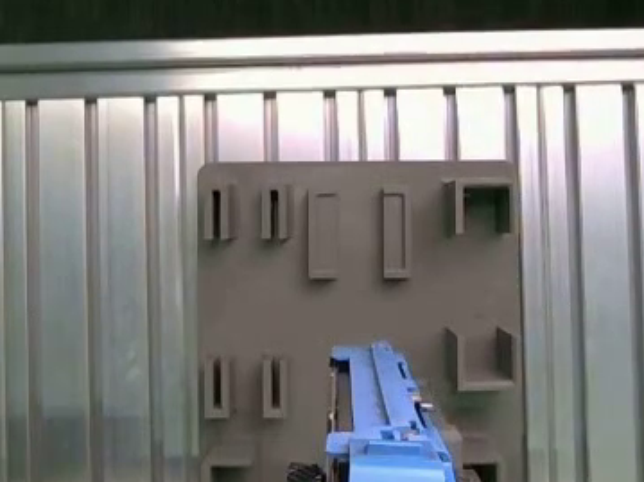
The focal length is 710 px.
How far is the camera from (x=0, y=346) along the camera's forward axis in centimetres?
47.4

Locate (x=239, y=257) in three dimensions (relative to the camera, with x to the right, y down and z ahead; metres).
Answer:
(-0.053, 0.010, 0.459)

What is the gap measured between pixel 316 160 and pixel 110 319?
171mm

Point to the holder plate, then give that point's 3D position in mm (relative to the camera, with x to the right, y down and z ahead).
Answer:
[359, 282], at (24, 26, 457)

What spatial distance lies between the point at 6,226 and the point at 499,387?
1.087 ft

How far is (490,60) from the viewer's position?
18.24 inches

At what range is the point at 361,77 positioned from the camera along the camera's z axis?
1.515ft

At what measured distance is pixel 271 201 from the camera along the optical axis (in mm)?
448

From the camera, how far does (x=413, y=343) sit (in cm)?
45.8

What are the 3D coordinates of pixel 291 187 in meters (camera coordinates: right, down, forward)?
(-0.019, -0.035, 0.452)

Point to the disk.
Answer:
(388, 479)

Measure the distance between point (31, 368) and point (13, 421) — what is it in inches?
1.46

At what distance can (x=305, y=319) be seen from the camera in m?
0.459

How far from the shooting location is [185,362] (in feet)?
1.546

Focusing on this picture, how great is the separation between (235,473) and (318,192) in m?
0.180

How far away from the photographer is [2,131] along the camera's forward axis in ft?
1.538
